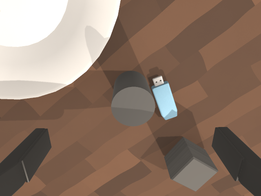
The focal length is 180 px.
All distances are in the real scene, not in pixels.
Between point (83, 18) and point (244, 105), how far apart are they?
158 mm

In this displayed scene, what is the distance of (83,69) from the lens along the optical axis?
0.127 meters

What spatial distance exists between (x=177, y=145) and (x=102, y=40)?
0.122 metres

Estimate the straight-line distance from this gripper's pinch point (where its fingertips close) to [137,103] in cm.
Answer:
2.2

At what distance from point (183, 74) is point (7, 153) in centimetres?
18.6

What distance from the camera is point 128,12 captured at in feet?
0.434

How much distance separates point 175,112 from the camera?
0.160 meters

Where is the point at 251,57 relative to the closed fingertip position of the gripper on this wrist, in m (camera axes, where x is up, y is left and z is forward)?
(0.058, -0.100, 0.039)

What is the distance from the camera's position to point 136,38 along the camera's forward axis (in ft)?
0.459

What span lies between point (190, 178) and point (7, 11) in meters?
0.196

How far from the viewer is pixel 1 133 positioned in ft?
0.557

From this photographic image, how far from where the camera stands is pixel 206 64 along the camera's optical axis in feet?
0.492

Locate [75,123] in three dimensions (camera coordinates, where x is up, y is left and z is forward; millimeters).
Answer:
(-24, 52, 168)

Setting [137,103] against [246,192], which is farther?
[246,192]

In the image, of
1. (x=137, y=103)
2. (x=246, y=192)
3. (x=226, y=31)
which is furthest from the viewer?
(x=246, y=192)

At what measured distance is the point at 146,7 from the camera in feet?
0.431

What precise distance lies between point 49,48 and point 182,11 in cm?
10.3

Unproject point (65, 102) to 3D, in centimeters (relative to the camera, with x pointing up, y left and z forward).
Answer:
(-0.4, 5.8, 16.0)

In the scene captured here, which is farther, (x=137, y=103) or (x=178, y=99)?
(x=178, y=99)

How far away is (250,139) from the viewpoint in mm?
183

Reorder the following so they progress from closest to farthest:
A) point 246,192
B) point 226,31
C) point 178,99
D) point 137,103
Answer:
1. point 137,103
2. point 226,31
3. point 178,99
4. point 246,192

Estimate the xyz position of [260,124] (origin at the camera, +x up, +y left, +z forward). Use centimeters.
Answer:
(-2.5, -12.8, 17.6)

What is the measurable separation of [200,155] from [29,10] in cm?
18.1

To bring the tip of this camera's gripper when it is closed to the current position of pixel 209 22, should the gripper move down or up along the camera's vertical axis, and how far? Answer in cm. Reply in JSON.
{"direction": "up", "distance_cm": 8.2}

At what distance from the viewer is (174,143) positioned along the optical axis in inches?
7.15
